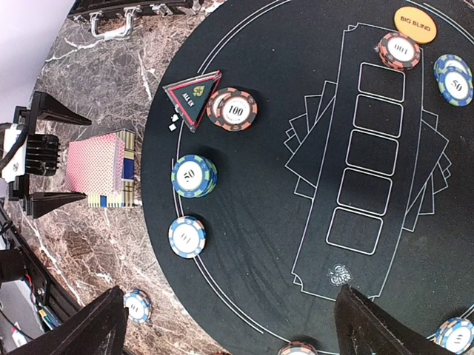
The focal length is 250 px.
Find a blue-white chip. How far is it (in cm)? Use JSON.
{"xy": [187, 233], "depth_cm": 24.1}
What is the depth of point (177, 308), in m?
0.25
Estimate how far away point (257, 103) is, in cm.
23.9
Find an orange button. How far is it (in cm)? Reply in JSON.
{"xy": [413, 22], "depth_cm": 18.4}
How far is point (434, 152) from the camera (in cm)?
17.8
